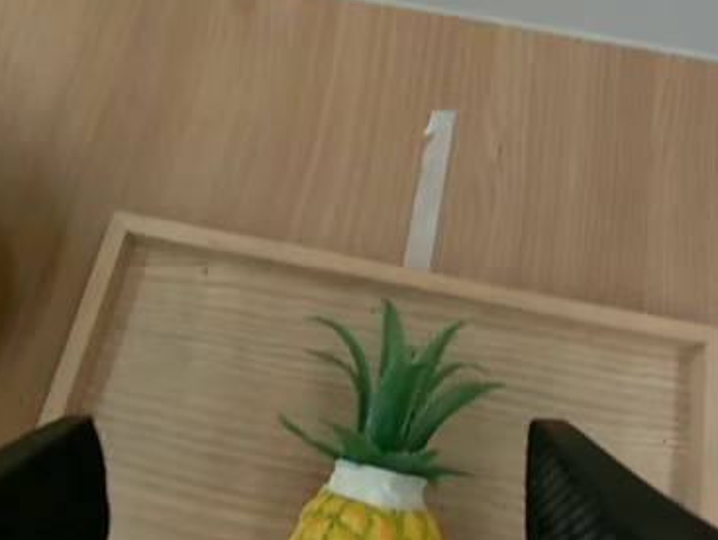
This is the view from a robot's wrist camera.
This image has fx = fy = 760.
depth check: the spot at pixel column 126, row 525 vs the spot at pixel column 336, row 148, which is farther
the spot at pixel column 336, row 148

Need depth of the spot at pixel column 581, row 163 from the camera.
361 millimetres

Report the depth value at the spot at pixel column 613, row 330.
316 millimetres

Ranking the spot at pixel column 32, row 535 and the spot at pixel column 469, row 12 by distance from the camera, which comes out farther?
the spot at pixel column 469, row 12

What's the distance from my viewpoint to the spot at pixel column 550, row 264?
344 millimetres

Could you work out the distance between the spot at pixel column 126, row 525 and the spot at pixel column 550, row 264?
208 millimetres

